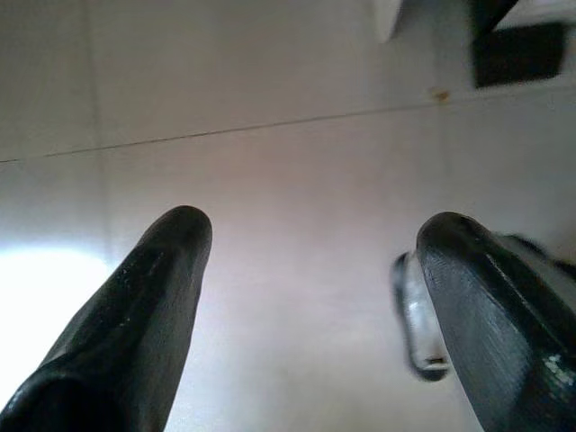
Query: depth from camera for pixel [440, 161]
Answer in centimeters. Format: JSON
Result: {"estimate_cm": 55.6}
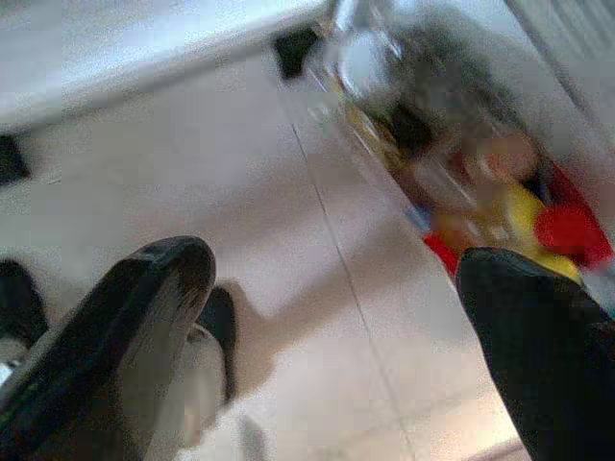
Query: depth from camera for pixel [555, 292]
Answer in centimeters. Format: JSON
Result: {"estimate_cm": 6.9}
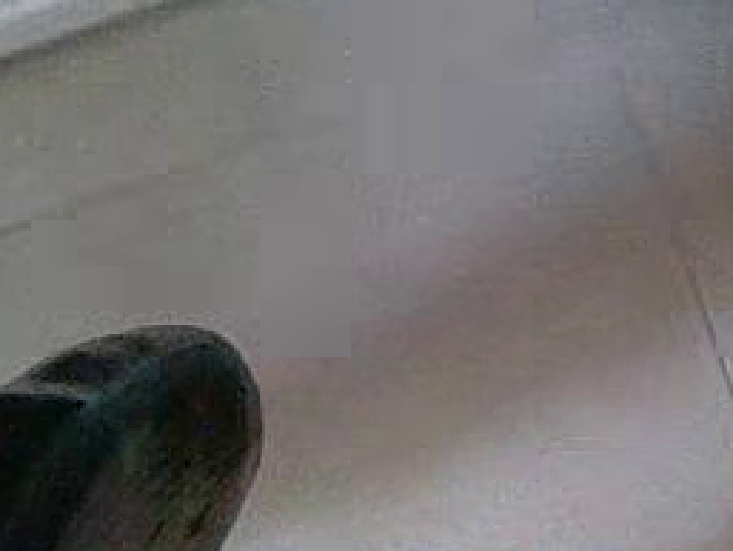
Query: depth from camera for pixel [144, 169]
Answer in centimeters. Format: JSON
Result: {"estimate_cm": 67.3}
